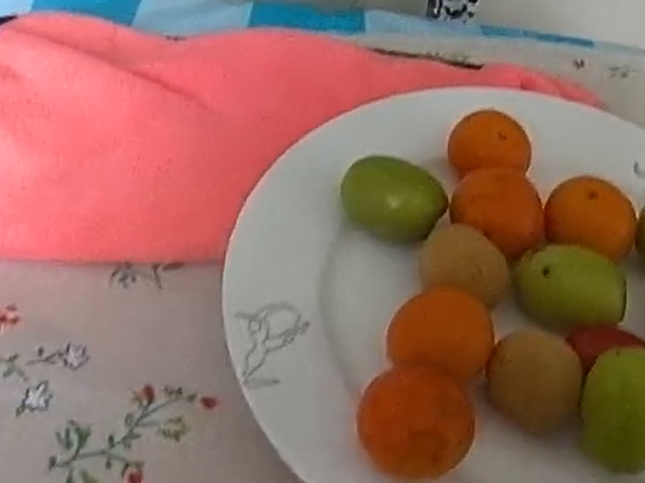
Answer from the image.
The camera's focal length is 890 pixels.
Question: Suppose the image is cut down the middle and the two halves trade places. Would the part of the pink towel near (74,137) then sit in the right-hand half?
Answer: yes

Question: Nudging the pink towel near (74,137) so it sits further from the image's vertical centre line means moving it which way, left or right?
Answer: left

